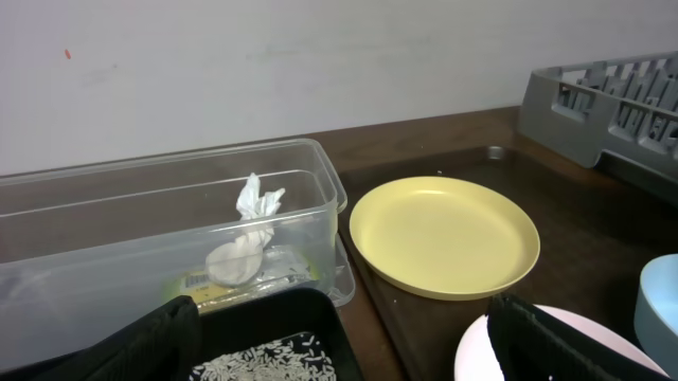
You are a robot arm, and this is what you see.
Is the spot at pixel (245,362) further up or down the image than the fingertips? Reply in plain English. The spot at pixel (245,362) is further down in the image.
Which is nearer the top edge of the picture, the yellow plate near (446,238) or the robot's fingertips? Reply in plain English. The yellow plate near (446,238) is nearer the top of the picture than the robot's fingertips.
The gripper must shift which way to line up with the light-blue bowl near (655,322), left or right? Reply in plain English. For alignment with the light-blue bowl near (655,322), the direction of travel is right.
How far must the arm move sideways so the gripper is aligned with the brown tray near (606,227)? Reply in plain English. The lateral move that lines the hand up with the brown tray near (606,227) is 28.6 cm right.
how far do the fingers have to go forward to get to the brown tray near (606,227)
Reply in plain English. The gripper's remaining advance to be level with the brown tray near (606,227) is 24.3 cm.
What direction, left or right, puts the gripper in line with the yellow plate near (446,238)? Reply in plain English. With respect to the fingers, the yellow plate near (446,238) is located on the right.
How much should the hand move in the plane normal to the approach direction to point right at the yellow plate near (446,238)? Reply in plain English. Aligning the claw with the yellow plate near (446,238) in the gripper's own frame takes 10.9 cm right and 13.0 cm down.
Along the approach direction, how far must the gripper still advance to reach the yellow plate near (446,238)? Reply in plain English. The forward distance from the fingertips along the tool axis to the yellow plate near (446,238) is 22.9 cm.
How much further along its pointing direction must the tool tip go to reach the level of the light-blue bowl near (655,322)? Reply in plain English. To be level with the light-blue bowl near (655,322), the gripper must still advance 8.5 cm.
